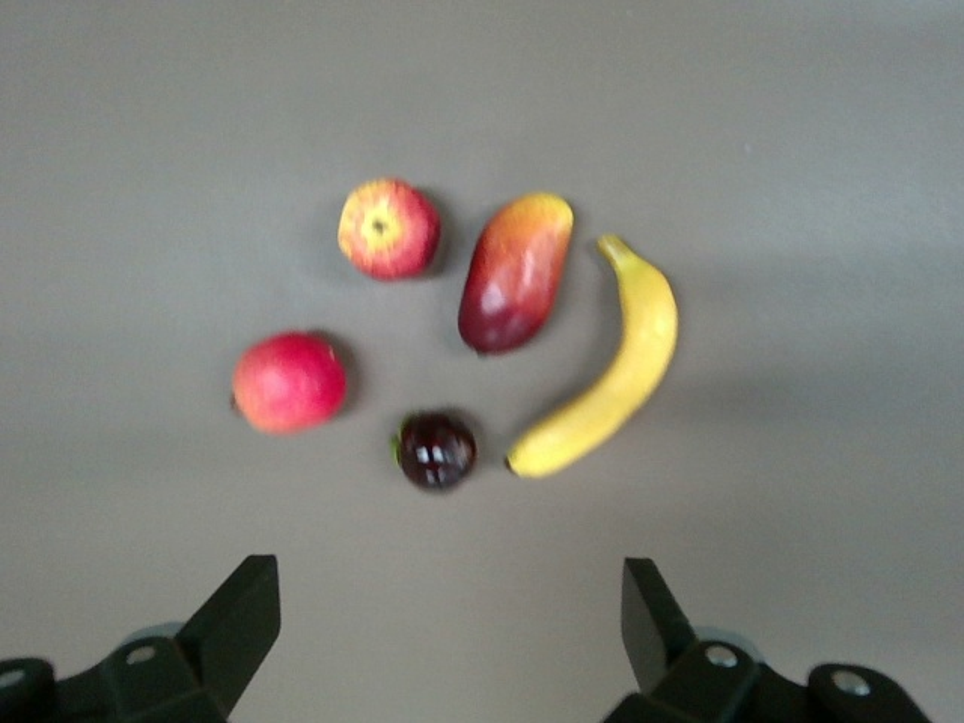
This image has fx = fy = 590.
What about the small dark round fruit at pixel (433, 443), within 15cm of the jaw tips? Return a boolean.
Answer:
False
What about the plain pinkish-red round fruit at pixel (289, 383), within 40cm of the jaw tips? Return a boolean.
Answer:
True
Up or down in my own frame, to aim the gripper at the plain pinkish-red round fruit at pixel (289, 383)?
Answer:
Up
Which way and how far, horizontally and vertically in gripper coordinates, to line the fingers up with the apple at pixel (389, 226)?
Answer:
Left 5.5cm and up 13.6cm
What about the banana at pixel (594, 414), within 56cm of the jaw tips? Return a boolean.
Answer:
True
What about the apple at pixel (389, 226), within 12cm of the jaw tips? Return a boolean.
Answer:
False
